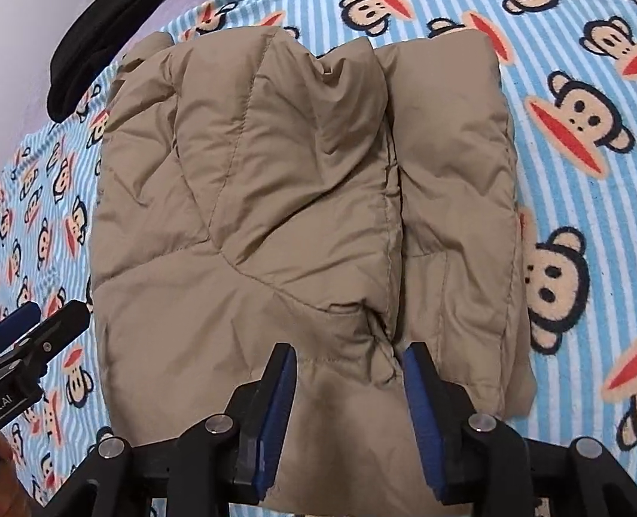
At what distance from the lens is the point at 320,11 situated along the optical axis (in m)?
0.33

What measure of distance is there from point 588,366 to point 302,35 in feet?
1.25

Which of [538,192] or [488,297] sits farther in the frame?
[538,192]

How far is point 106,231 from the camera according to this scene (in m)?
0.22

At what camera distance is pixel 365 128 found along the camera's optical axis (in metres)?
0.18

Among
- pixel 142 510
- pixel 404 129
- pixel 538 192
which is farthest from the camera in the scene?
pixel 538 192

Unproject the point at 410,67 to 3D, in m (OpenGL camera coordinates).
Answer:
(0.047, 0.101, -0.173)

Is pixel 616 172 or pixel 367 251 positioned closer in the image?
pixel 367 251

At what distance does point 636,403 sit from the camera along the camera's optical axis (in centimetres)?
15.2

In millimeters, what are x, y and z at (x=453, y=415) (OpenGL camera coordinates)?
(31, -37, -78)

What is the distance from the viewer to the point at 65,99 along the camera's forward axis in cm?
52.9

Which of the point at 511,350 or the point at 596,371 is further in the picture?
the point at 596,371

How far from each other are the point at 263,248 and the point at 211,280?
29mm

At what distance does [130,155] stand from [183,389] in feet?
0.53

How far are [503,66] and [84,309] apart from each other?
1.131ft

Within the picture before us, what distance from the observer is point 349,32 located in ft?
1.02

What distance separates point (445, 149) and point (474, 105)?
0.03 meters

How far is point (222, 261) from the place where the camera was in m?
0.17

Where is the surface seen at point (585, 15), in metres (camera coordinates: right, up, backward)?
(0.239, 0.227, -0.216)

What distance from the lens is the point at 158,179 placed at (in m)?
0.21

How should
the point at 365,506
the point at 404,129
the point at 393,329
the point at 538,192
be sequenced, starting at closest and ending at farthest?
the point at 365,506
the point at 393,329
the point at 404,129
the point at 538,192

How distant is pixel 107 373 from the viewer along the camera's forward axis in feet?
0.63

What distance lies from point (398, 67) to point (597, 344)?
0.20 metres
